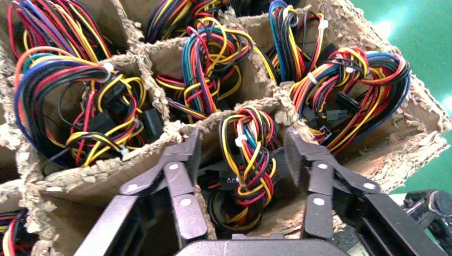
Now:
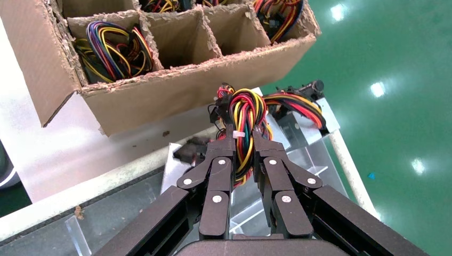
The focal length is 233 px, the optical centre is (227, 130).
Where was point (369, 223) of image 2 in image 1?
on the gripper
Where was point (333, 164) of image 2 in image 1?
out of view
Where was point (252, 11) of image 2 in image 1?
[288, 110]
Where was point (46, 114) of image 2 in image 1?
out of view
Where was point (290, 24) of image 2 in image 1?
[377, 116]
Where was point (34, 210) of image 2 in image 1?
out of view
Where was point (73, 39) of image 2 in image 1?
out of view
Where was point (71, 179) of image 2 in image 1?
out of view
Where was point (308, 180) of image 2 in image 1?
on the gripper
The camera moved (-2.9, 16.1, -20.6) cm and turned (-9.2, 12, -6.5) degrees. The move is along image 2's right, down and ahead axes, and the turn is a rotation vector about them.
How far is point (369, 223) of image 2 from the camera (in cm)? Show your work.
In image 1: it moves with the camera, so can't triangulate
Estimated depth ≈ 7.7 cm
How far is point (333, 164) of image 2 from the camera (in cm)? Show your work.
In image 1: out of view, so can't triangulate
Estimated depth ≈ 53.0 cm
